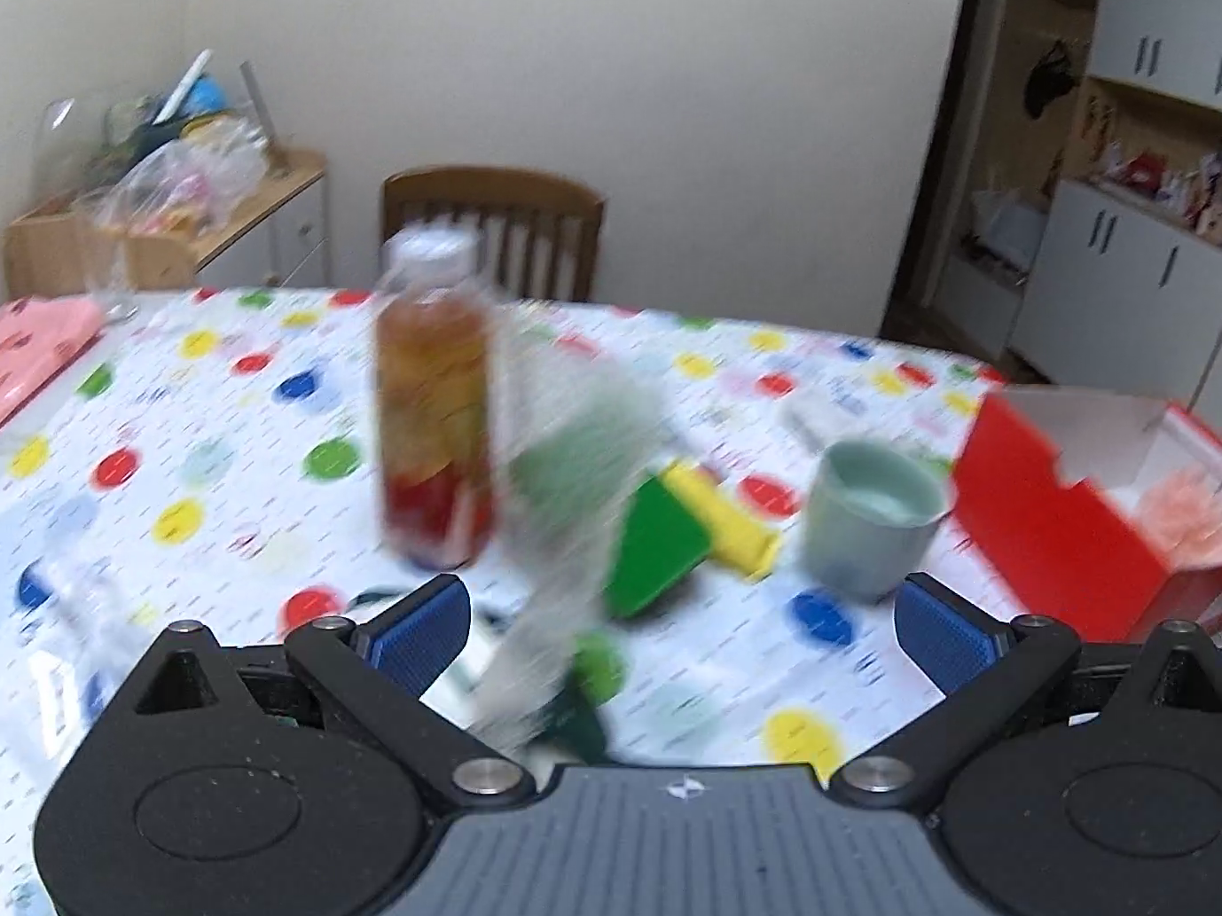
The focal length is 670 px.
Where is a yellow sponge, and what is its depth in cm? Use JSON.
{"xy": [746, 544], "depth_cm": 40.4}
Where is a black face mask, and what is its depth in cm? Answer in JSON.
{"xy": [1052, 81], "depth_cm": 255.6}
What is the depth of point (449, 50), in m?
1.052
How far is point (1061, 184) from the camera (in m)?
2.278
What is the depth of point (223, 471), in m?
0.388
